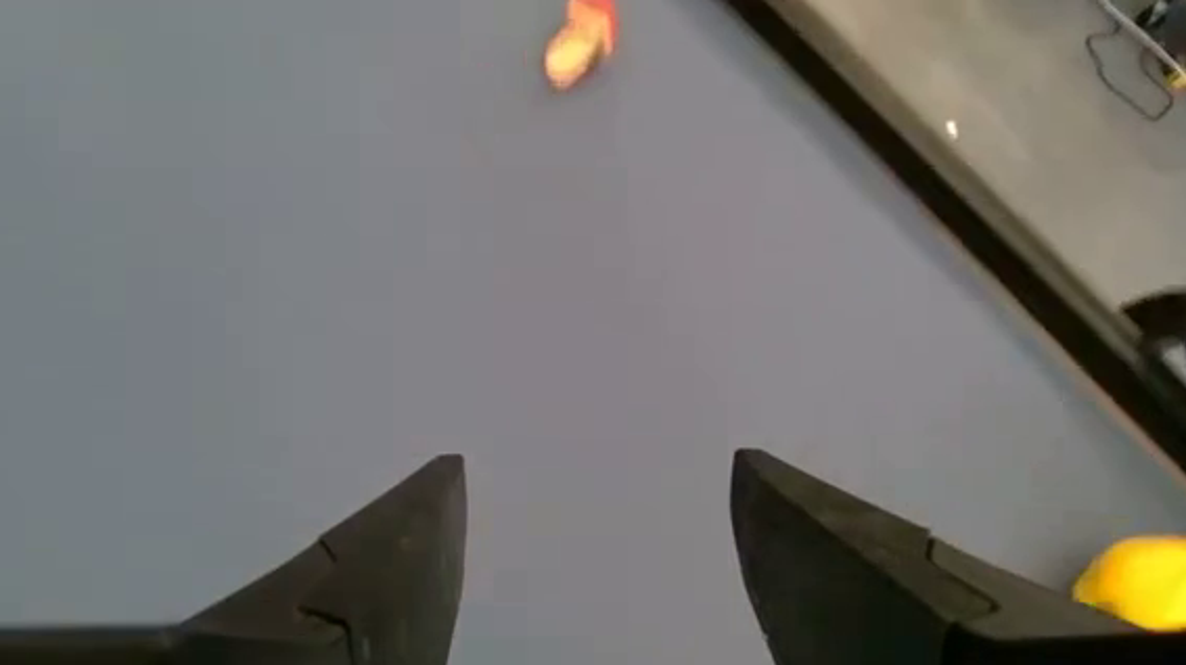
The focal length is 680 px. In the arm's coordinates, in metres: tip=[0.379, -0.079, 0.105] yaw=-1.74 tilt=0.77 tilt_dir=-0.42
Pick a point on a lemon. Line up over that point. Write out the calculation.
Lemon: at (1136, 576)
Going straight down, the gripper lands at: (476, 566)
Gap right in the picture ≈ 0.234 m
Gap up in the picture ≈ -0.001 m
Picture right, in the arm's axes = (cos(yaw), sin(yaw)) = (cos(-1.74), sin(-1.74)) = (-0.168, -0.986)
Picture up, in the arm's axes = (-sin(yaw), cos(yaw)) = (0.986, -0.168)
Move = gap right × picture right + gap up × picture up = 0.234 × (-0.168, -0.986) + (-0.001) × (0.986, -0.168) = (-0.040, -0.231) m
New position = tip + move = (0.379, -0.079) + (-0.040, -0.231) = (0.339, -0.310) m
Distance to move = √((-0.040)² + (-0.231)²) = 0.234 m
Lined up already (within 0.02 m)? 0.234 ≥ 0.02, so no
